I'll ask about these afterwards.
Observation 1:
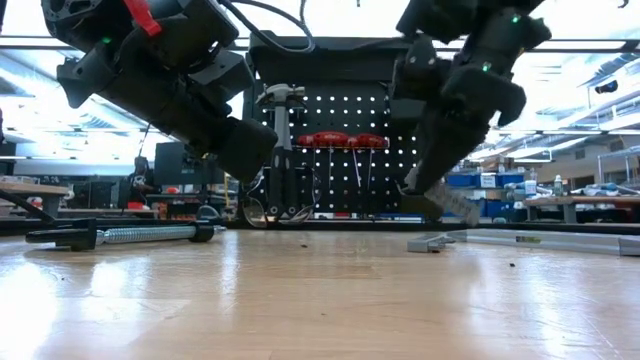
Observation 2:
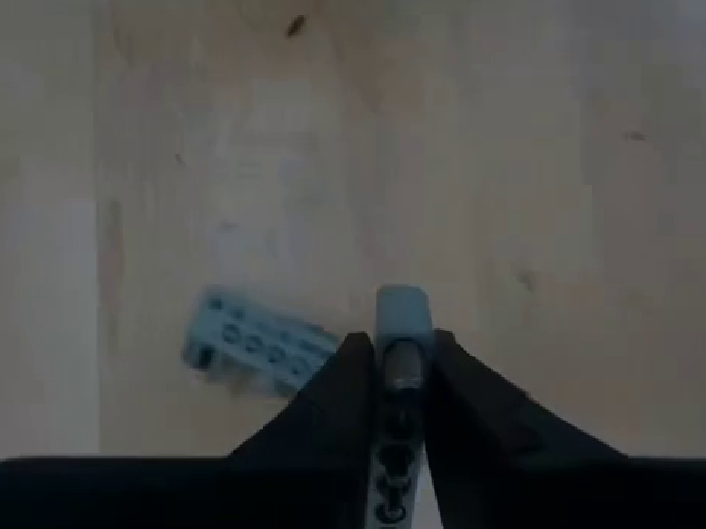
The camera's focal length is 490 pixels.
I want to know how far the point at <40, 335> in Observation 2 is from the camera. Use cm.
16.0cm.

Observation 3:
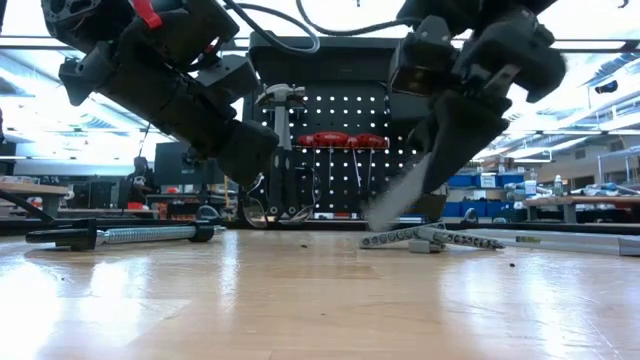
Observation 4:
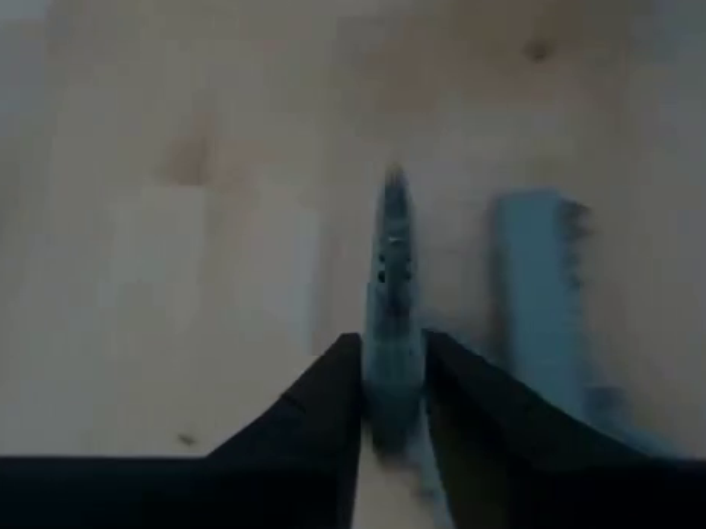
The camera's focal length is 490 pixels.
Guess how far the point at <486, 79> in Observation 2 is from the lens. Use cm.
18.2cm.

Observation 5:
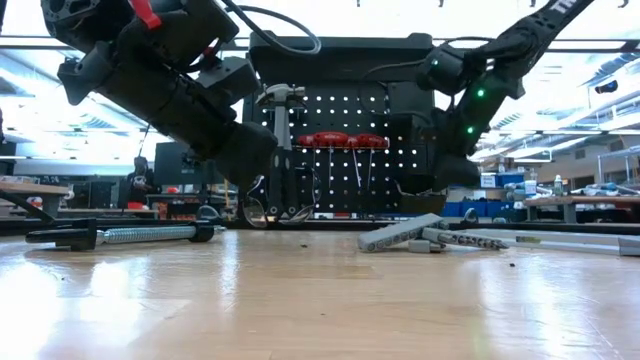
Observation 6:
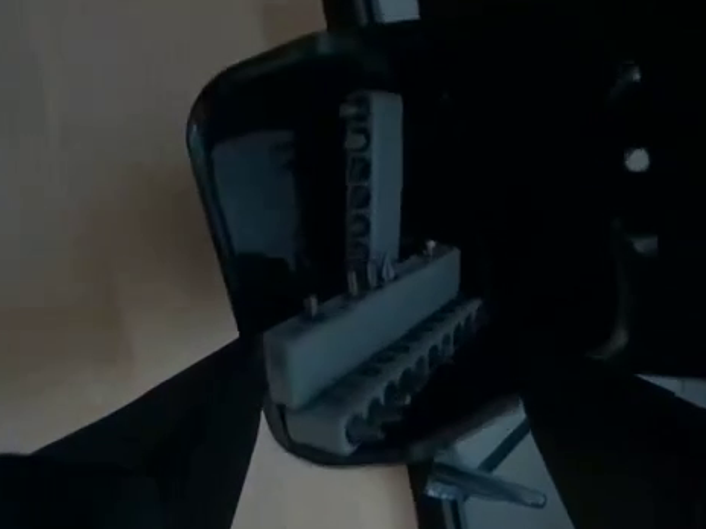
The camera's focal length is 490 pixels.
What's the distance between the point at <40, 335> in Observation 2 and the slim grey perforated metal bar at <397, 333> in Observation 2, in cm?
13.3cm.

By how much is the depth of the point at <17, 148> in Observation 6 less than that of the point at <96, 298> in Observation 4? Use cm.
3.9cm.

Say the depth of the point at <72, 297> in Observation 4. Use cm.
18.0cm.

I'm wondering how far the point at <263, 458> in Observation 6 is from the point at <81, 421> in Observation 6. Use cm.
7.6cm.

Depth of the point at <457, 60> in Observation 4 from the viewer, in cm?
17.5cm.

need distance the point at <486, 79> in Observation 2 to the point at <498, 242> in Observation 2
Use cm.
6.0cm.

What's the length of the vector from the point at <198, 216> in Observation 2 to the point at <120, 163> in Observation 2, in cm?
3.4cm.

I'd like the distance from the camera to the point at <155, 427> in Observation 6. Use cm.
6.4cm.

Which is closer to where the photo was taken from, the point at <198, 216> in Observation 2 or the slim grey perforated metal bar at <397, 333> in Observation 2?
The slim grey perforated metal bar at <397, 333> in Observation 2.

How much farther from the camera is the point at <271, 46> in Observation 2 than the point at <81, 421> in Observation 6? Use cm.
3.2cm.

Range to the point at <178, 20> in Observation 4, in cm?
19.6cm.

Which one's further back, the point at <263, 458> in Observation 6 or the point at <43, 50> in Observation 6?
The point at <263, 458> in Observation 6.

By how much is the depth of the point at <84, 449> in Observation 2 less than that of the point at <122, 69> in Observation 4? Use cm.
4.1cm.

